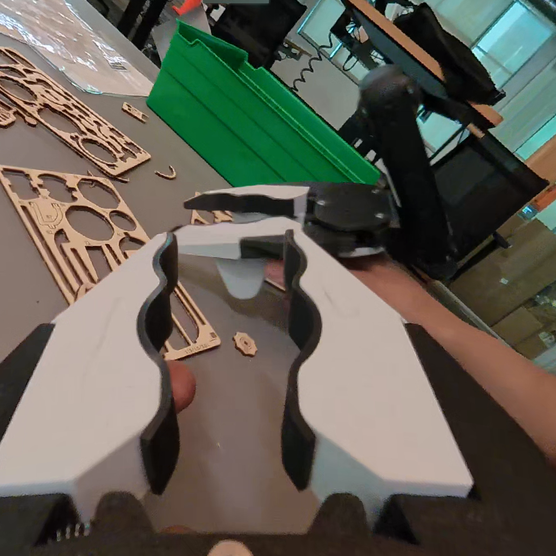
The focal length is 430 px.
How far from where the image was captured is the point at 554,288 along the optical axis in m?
4.246

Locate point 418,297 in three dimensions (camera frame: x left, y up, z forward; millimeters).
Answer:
(-98, -13, 326)

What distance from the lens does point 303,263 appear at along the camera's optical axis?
0.117 m

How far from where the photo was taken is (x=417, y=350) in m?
0.090

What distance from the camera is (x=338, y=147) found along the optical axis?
660 mm

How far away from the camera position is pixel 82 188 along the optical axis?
0.314 m

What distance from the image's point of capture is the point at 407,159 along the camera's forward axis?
0.856 feet

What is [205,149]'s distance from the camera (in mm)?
518

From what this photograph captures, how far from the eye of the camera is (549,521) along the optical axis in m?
0.063

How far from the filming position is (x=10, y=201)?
254 millimetres
